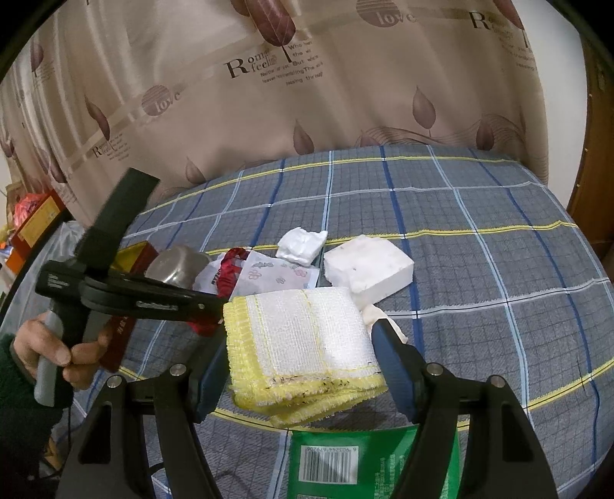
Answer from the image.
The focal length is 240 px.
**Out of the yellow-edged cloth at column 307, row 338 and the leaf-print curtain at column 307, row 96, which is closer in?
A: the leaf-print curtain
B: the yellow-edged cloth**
B

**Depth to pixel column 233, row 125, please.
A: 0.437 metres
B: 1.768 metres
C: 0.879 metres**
A

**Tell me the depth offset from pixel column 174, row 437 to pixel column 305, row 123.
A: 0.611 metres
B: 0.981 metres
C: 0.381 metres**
C

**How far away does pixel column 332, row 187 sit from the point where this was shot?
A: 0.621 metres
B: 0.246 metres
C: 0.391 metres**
C

